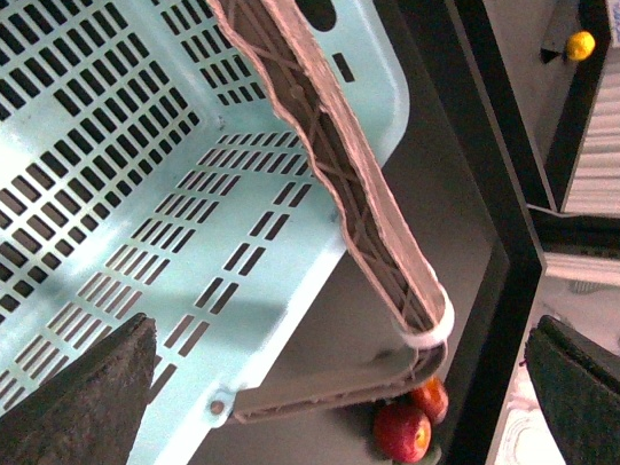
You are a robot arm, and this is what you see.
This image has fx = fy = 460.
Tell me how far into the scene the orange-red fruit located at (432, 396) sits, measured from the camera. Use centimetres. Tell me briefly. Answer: That's 71.1 cm.
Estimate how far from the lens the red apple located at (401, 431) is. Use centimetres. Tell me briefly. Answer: That's 67.3 cm.
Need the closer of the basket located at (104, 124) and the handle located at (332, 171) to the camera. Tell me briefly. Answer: It looks like the handle is nearer.
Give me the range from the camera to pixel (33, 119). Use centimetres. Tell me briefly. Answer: It's about 33.8 cm away.
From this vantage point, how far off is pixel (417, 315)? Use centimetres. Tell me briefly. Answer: 16.1 cm from the camera.
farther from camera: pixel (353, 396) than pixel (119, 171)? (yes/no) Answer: no
